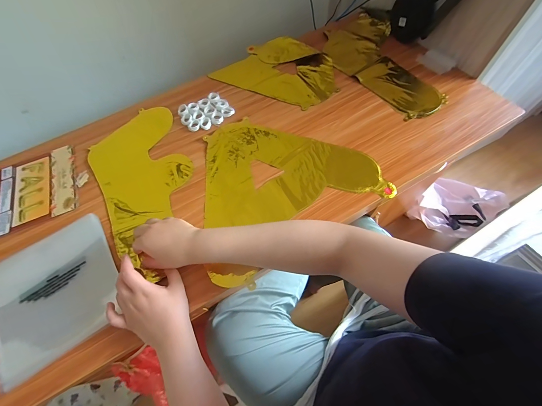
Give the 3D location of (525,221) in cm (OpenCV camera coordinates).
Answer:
(83.9, 6.2, 80.8)

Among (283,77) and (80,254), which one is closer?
(80,254)

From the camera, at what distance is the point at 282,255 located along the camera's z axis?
364 millimetres

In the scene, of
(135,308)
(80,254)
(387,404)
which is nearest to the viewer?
(387,404)

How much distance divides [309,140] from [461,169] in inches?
52.28

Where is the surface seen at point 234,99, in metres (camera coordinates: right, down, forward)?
(-0.093, -0.266, 0.630)

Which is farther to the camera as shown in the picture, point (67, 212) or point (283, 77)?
point (283, 77)

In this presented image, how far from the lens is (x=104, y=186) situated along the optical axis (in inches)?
20.92

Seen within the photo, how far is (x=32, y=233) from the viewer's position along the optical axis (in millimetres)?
487

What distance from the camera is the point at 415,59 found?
2.159 ft

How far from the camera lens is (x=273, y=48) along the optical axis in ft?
2.310

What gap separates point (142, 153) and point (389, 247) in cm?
54.5

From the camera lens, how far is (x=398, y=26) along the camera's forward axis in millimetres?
675

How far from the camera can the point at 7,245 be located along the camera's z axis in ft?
1.562

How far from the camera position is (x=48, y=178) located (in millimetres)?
552

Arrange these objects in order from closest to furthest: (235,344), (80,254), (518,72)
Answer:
(80,254)
(235,344)
(518,72)

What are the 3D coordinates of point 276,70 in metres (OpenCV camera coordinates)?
(0.016, -0.369, 0.682)

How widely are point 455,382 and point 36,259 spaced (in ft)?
2.019

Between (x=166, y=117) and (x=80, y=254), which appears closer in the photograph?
(x=80, y=254)

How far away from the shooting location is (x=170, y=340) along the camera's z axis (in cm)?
36.4

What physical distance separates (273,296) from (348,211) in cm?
27.2

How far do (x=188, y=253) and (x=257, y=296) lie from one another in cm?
25.5

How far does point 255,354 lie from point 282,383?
7.6 cm
